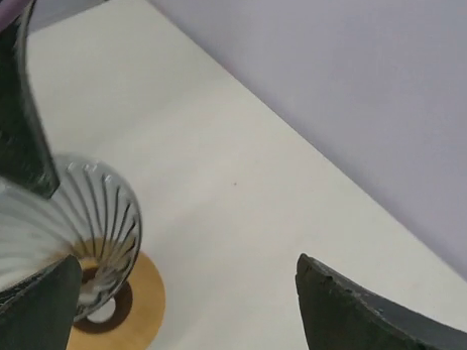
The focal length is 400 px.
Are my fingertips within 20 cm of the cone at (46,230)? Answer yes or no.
yes
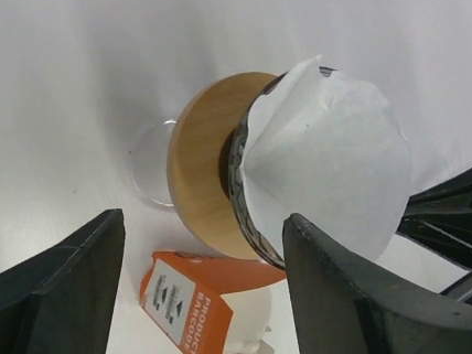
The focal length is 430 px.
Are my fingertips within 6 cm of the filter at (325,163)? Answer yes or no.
no
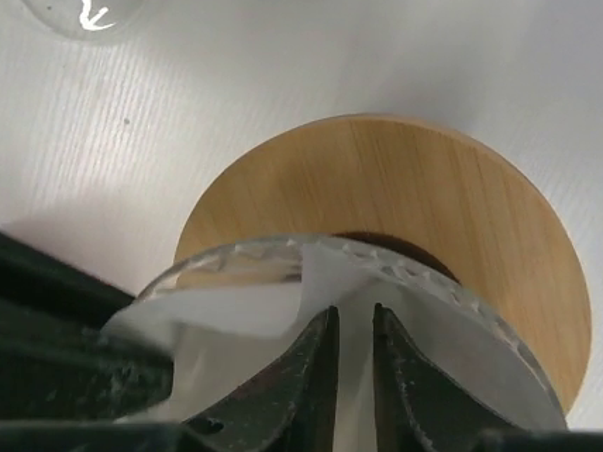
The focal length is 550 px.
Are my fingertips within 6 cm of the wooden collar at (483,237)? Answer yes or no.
yes
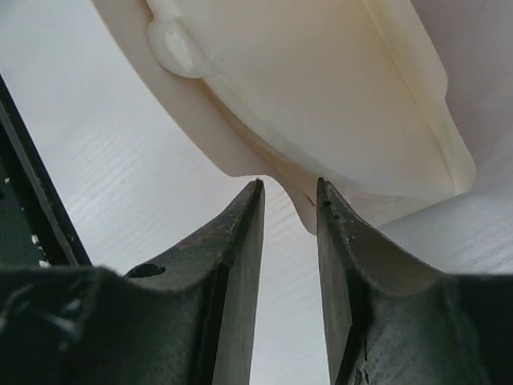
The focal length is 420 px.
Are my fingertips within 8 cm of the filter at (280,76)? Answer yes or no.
yes
